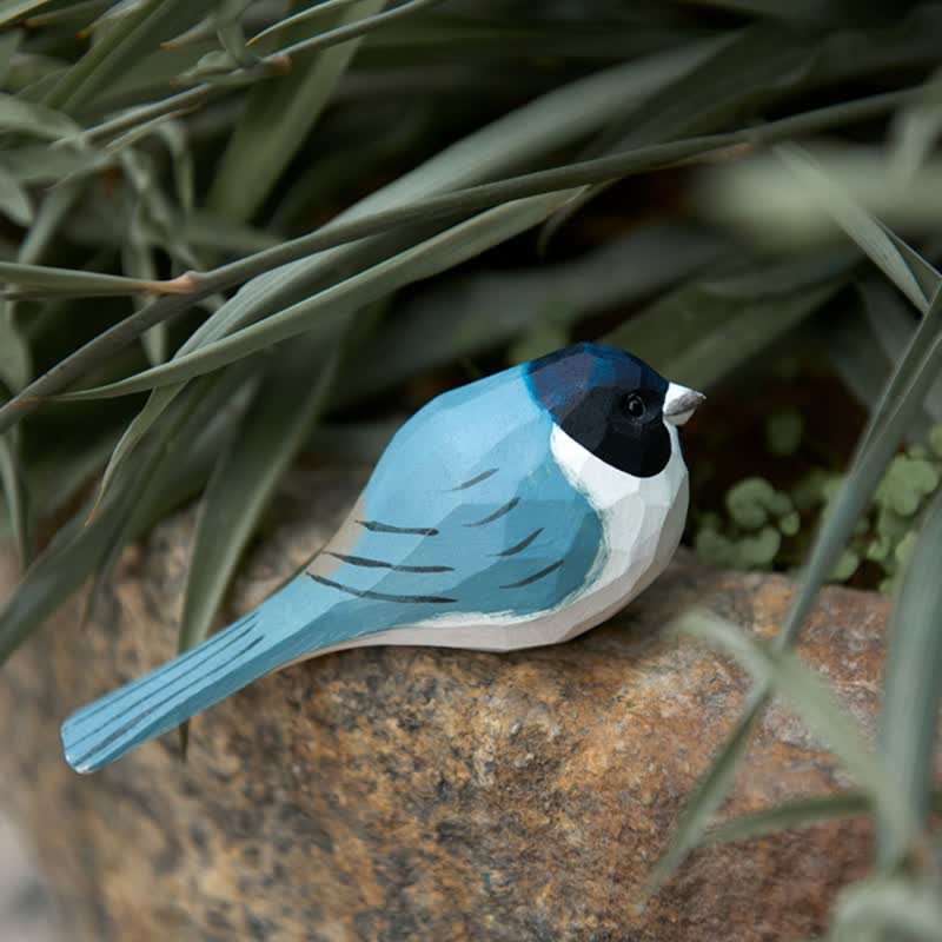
Determine the distance from the blue bird figurine at <458, 537> to the grass blade at <347, 293>. [centimetres] No need to be exact. Use a full sentence.
Answer:
In the real scene, the blue bird figurine at <458, 537> and the grass blade at <347, 293> are separated by 4 cm, point to point.
For this image, determine the depth of the green plant leaf at <425, 180>. [centimetres] No need to be exact. Use a full sentence.
Answer:
By my estimate, the green plant leaf at <425, 180> is 29 cm from the camera.
More than 17 cm between the camera and the grass blade at <347, 293>? Reply YES or NO.
Answer:
YES
What distance is there between the green plant leaf at <425, 180> and the spot at pixel <765, 292> in centimetres? No need to be exact. Use a full sentence.
Answer:
distance from the green plant leaf at <425, 180> to the spot at pixel <765, 292> is roughly 6 cm
Of the spot at pixel <595, 594> and the spot at pixel <765, 292>, which lies nearer to the camera? Use a full sentence.
Answer:
Of the spot at pixel <595, 594> and the spot at pixel <765, 292>, the lower depth value goes to the spot at pixel <595, 594>.
Distance of the spot at pixel <163, 787> from the lens in centimetres? No need to be exact. Use a full sentence.
Answer:
The camera is separated from the spot at pixel <163, 787> by 32 cm.
